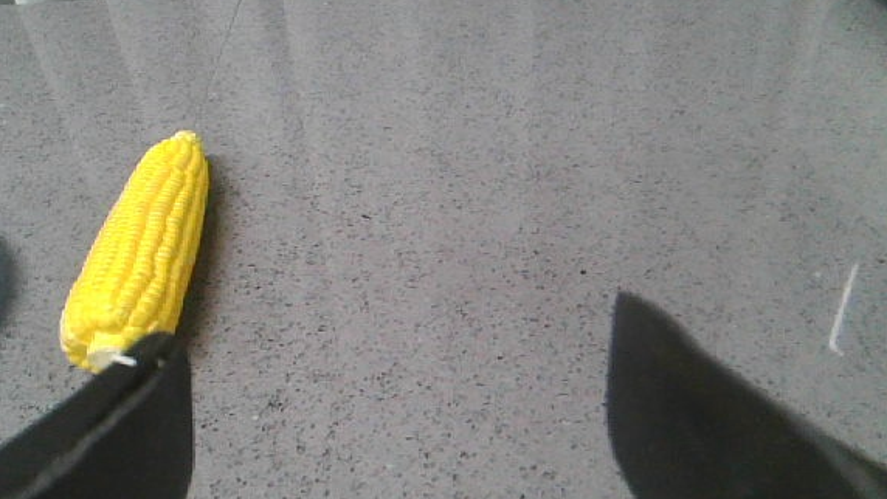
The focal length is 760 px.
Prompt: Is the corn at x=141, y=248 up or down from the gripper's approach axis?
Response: down

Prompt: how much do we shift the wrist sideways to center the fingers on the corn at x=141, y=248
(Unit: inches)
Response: left 4.8 inches

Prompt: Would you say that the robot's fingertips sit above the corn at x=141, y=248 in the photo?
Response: no

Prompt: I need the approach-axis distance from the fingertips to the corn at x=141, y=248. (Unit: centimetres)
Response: 22.8 centimetres

